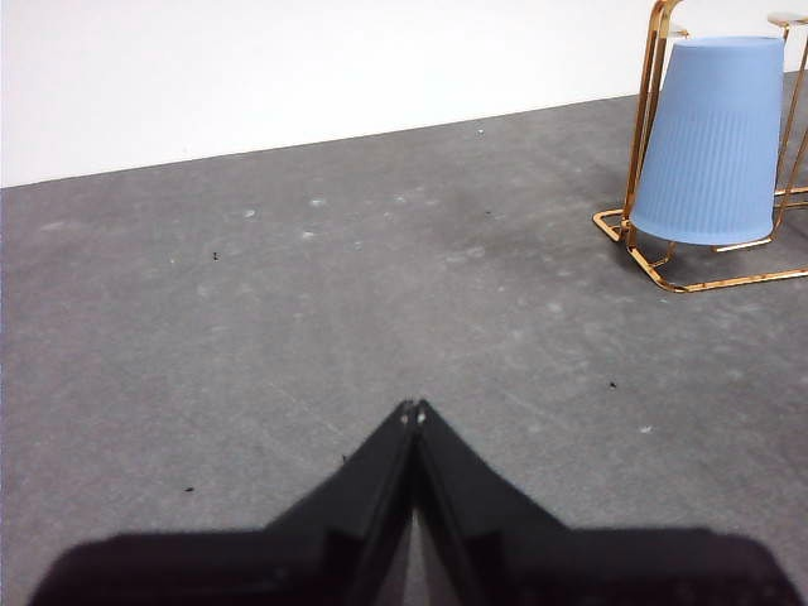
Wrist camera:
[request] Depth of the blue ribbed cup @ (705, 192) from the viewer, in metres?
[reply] 0.329 m
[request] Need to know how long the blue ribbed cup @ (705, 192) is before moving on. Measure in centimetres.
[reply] 11.1 cm
